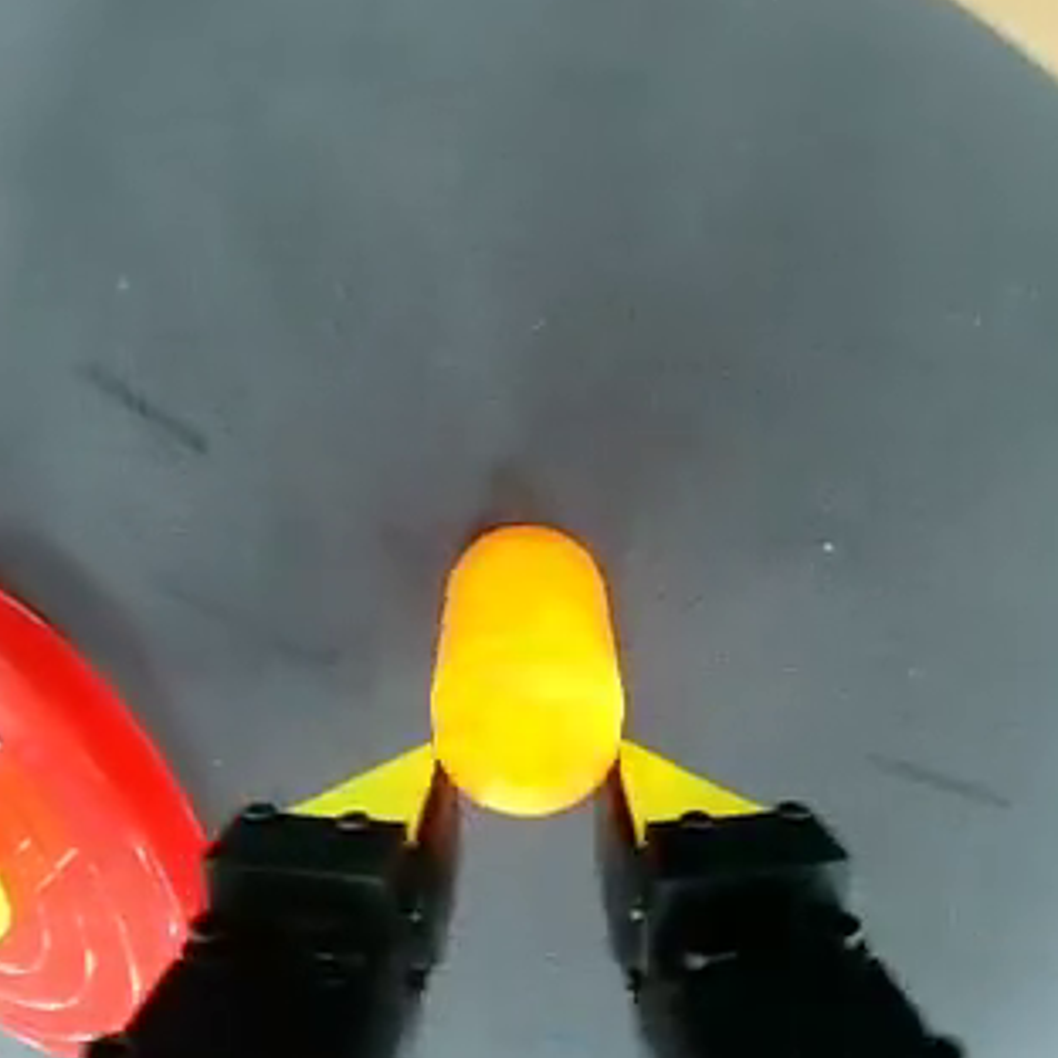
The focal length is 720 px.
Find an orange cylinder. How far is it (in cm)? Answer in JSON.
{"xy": [530, 683], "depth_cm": 10.9}
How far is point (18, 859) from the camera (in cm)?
13.4
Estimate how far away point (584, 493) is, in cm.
15.4
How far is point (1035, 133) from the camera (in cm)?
14.7
